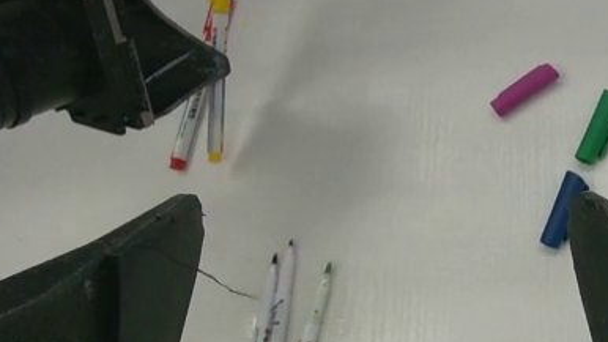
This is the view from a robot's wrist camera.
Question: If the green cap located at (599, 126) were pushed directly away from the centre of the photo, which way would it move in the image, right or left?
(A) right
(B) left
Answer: (A) right

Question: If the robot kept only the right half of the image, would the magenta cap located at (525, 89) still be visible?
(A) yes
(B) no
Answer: (A) yes

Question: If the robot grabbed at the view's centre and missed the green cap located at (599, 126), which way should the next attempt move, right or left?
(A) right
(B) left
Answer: (A) right

